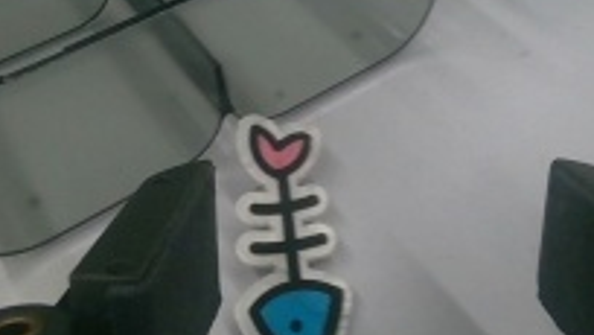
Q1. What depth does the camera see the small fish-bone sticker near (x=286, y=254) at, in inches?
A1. Roughly 5.0 inches from the viewpoint.

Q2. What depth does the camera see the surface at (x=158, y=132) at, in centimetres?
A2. Estimated at 13.4 centimetres.

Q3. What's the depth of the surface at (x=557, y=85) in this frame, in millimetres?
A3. It's about 158 millimetres away.

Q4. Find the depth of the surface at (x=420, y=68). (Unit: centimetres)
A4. Estimated at 16.4 centimetres.

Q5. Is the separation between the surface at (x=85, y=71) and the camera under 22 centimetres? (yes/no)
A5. Yes.

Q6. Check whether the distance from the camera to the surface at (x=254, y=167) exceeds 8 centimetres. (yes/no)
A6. Yes.

